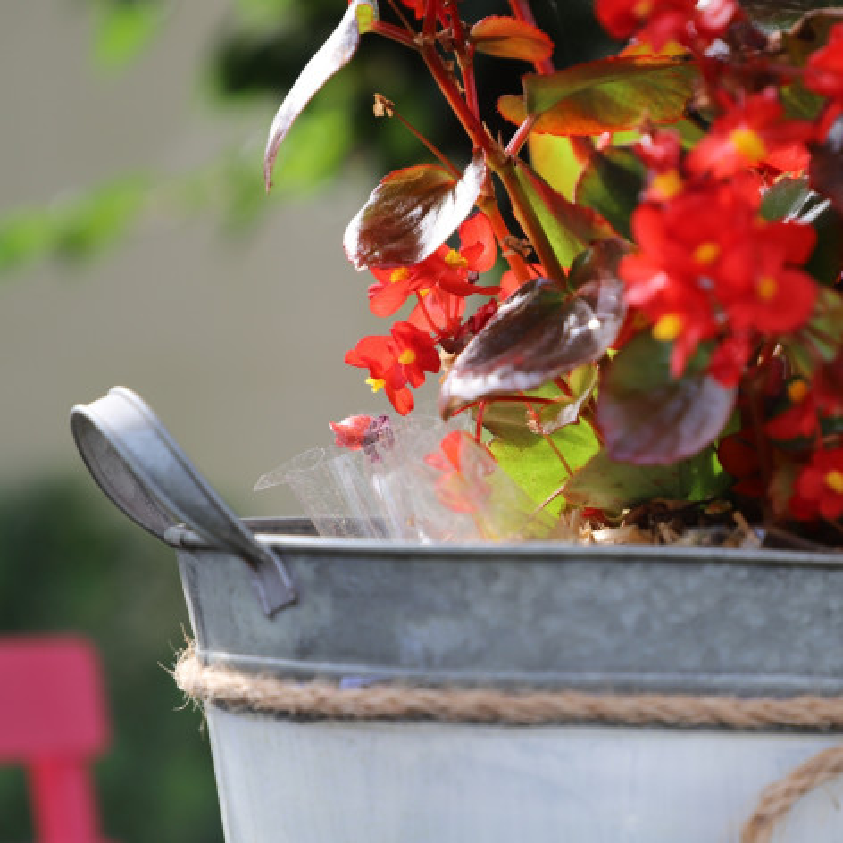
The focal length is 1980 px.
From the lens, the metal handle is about 0.490 metres away.
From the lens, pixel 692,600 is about 0.474 metres away.
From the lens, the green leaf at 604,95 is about 0.552 metres away.
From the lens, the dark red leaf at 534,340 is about 0.505 metres away.
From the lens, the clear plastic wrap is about 0.548 metres away.
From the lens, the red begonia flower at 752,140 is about 0.462 metres away.
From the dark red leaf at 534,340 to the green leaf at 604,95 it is 0.087 metres.
